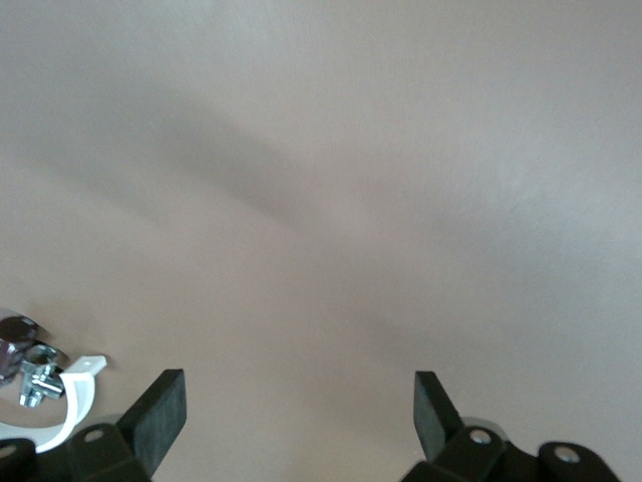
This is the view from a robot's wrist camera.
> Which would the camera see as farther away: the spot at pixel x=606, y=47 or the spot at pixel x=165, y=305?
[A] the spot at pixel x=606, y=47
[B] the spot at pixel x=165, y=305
[B] the spot at pixel x=165, y=305
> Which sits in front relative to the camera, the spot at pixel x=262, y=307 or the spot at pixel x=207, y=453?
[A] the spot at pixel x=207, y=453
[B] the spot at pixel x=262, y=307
[B] the spot at pixel x=262, y=307
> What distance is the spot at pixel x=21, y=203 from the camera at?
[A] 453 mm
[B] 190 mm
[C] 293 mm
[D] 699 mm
[C] 293 mm
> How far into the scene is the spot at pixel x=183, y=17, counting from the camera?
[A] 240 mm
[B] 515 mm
[A] 240 mm
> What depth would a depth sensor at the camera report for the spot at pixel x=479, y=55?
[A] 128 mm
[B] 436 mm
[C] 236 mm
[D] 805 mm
[C] 236 mm
